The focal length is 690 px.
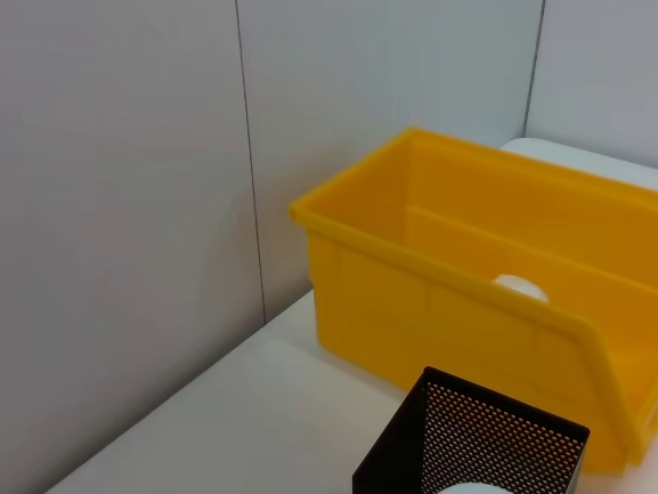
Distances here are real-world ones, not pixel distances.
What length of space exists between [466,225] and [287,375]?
16.2cm

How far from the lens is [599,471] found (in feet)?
1.23

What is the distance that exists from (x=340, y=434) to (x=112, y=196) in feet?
0.63

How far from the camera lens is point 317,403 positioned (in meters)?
0.44

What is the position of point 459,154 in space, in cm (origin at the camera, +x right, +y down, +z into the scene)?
(8.7, -6.2, 47.0)

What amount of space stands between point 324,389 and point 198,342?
0.09 meters

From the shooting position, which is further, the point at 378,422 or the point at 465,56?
the point at 465,56

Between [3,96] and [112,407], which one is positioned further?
[112,407]

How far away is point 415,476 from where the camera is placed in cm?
33.7

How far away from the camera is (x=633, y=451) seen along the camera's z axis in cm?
34.7

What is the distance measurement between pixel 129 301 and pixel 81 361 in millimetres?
42

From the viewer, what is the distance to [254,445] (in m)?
0.41

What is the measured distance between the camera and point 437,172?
1.590ft

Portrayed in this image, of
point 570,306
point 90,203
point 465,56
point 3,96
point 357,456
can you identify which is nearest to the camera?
point 3,96

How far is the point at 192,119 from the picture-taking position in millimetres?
397

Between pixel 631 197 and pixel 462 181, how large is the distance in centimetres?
10.6

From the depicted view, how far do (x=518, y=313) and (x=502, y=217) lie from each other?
138mm

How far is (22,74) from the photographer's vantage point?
31.1cm

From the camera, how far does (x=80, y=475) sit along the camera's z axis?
39.7cm

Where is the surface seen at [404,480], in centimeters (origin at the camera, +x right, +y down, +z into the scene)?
(3.4, 10.7, 32.1)

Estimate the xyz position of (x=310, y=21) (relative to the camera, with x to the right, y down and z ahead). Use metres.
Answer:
(-0.012, -0.144, 0.443)

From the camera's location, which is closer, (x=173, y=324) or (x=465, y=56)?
(x=173, y=324)

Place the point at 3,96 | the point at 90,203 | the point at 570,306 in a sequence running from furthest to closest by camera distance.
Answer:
the point at 570,306, the point at 90,203, the point at 3,96
